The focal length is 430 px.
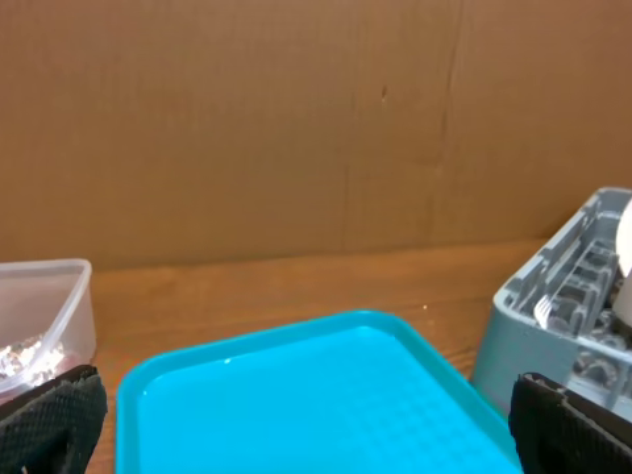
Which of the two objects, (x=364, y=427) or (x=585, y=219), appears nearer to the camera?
(x=364, y=427)

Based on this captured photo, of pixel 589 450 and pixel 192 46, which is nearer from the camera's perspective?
pixel 589 450

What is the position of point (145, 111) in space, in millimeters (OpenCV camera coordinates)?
(-220, -162, 546)

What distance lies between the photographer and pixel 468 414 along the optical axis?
38.2 centimetres

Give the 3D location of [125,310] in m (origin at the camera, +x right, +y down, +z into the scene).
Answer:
(-0.236, 0.091, 0.524)

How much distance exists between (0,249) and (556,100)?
839mm

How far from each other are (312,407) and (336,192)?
34.1cm

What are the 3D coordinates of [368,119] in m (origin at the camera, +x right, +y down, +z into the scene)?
(0.074, -0.167, 0.609)

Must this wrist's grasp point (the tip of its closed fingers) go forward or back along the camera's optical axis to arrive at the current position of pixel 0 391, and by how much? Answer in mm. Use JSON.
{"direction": "forward", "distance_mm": 178}

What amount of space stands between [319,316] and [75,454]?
0.444 metres

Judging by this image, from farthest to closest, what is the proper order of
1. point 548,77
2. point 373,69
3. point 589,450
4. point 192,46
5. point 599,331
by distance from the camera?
1. point 548,77
2. point 373,69
3. point 192,46
4. point 599,331
5. point 589,450

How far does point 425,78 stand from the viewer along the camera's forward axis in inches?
23.70

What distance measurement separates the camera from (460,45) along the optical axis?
594mm

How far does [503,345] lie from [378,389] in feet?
0.398

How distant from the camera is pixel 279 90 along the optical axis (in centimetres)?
56.9

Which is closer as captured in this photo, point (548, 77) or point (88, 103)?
point (88, 103)

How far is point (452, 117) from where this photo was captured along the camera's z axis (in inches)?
24.93

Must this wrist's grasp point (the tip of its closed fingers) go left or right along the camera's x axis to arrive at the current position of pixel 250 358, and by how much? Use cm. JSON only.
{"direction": "left", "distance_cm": 6.5}

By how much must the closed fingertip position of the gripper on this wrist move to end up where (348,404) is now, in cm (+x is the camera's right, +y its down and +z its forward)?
(3.2, 11.9, 29.4)

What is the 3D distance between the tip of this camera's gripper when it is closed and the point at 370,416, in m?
0.312

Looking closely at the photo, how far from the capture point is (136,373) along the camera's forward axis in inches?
15.75

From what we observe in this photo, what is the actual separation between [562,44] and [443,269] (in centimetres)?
37.1

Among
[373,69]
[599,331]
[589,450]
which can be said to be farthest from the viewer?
[373,69]

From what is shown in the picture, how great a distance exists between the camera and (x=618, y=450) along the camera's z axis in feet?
0.212

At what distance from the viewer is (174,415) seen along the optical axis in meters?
0.373

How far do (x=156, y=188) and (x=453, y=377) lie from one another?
443 mm

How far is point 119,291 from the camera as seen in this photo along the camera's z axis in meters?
0.563
